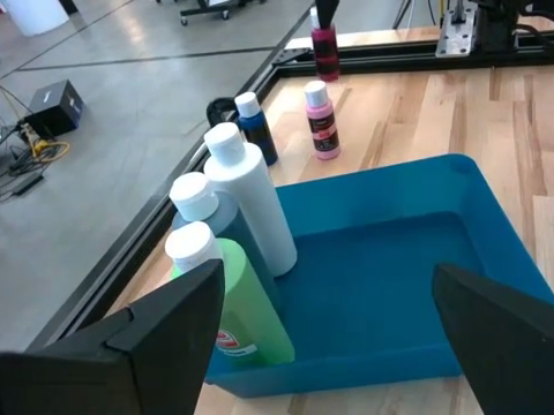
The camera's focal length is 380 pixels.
Input: If the white cap at x=193, y=196 were slid sideways to the farther side edge of the photo, which edge would it reach, left or right?
(A) right
(B) left
Output: (A) right
Input: Suppose the picture is shown in a mirror. Does the white cap at x=193, y=196 then appear on the left?
(A) yes
(B) no
Output: (B) no
Input: If I put my fingers on the right side of the tall white bottle at x=237, y=172, from the camera's view, are they between the tall white bottle at x=237, y=172 and the magenta bottle at x=321, y=115?
(A) no
(B) yes
Output: (B) yes
Input: Would the small blue bottle at x=252, y=120 lead if the tall white bottle at x=237, y=172 and the small blue bottle at x=252, y=120 got reeled in toward the camera together?
(A) no
(B) yes
Output: (A) no
Input: Does a band rising from the image's bottom edge touch the green bottle at x=254, y=344 before it touches the white cap at x=193, y=196?
(A) yes
(B) no
Output: (A) yes
Input: A shout from the camera bounces off each object. Which of the small blue bottle at x=252, y=120 or the green bottle at x=254, y=344 sends its echo back quicker?
(A) the small blue bottle
(B) the green bottle
Output: (B) the green bottle
